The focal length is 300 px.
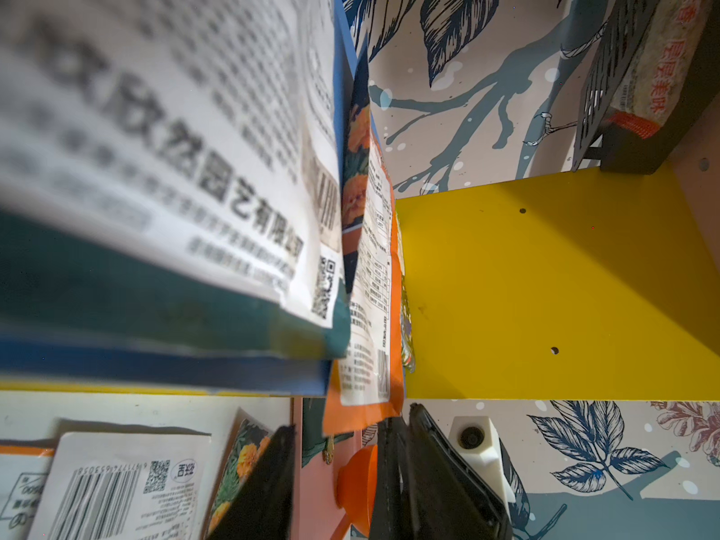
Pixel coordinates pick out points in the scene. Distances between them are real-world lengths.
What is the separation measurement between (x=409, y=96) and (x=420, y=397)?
14.19 inches

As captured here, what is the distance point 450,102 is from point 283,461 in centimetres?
46.4

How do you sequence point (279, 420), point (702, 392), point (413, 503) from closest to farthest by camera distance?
point (413, 503) → point (702, 392) → point (279, 420)

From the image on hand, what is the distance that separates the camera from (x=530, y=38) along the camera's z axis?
1.166 feet

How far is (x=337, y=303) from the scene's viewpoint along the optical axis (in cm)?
8.9

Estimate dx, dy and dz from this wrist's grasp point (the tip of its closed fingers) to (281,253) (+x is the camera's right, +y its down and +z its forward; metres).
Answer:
(-0.011, -0.051, -0.043)

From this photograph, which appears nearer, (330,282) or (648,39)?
(330,282)

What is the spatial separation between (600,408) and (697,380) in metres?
0.41

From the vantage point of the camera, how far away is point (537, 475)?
0.55 m

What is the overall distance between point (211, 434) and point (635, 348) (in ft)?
1.11

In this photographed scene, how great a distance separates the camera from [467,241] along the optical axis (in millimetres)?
315

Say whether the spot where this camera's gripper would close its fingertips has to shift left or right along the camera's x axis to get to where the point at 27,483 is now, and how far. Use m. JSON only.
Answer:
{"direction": "left", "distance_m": 0.140}

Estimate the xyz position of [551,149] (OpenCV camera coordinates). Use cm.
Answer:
(30.7, -18.2, 49.3)

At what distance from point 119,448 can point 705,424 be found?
0.80 meters

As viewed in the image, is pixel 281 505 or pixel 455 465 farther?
pixel 455 465

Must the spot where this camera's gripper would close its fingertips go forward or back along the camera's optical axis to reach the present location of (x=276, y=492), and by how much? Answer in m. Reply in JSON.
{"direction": "back", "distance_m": 0.024}

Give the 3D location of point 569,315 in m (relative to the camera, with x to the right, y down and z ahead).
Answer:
(0.179, 0.036, 0.267)

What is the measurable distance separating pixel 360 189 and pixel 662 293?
280 mm

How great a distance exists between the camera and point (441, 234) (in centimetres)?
32.5

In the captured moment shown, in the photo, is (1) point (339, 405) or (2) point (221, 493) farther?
(2) point (221, 493)

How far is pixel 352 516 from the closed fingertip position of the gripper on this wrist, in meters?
0.46

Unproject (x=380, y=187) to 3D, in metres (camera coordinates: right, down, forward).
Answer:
(0.012, -0.048, 0.189)

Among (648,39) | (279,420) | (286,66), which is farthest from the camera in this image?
(279,420)

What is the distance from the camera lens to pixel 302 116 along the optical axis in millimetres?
67

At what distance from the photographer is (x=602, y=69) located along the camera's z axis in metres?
0.27

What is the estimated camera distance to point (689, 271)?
254 millimetres

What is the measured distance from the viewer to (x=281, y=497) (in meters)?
0.08
